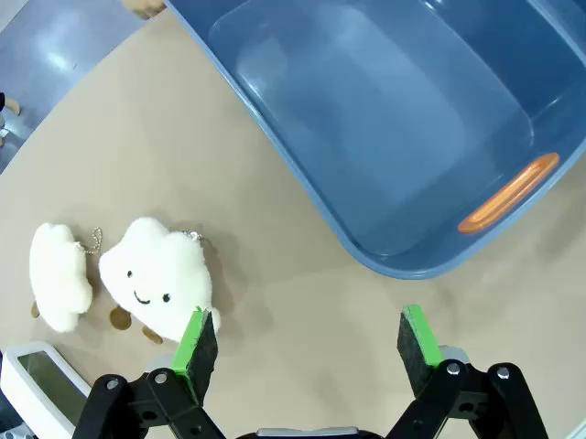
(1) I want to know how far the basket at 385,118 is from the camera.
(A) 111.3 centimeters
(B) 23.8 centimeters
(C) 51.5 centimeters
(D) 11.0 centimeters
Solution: B
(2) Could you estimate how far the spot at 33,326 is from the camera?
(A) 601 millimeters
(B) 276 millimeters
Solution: B
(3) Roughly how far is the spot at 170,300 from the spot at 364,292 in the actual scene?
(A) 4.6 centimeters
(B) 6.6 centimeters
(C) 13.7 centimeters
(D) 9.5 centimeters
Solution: C
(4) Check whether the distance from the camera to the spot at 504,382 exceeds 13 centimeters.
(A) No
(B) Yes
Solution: A
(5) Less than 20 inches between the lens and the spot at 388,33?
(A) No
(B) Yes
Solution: B
